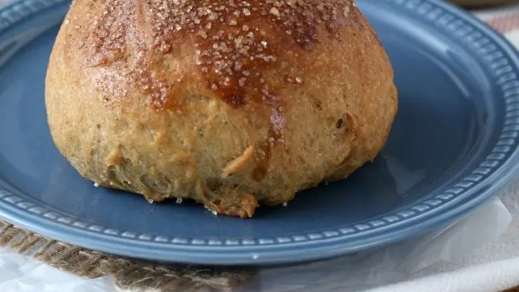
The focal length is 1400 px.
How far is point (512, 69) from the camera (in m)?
0.42
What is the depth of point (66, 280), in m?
0.37
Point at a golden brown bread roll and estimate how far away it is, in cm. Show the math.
Pixel: (217, 77)
Edge pixels: (48, 69), (395, 89)
Span in pixels = sqrt((395 - 48)^2 + (89 - 69)^2) = 348 px
Physical span ≈ 9.3 cm
Depth = focal length * physical span / span in pixels = 1400 * 9.3 / 348 = 37.4 cm
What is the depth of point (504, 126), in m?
0.40
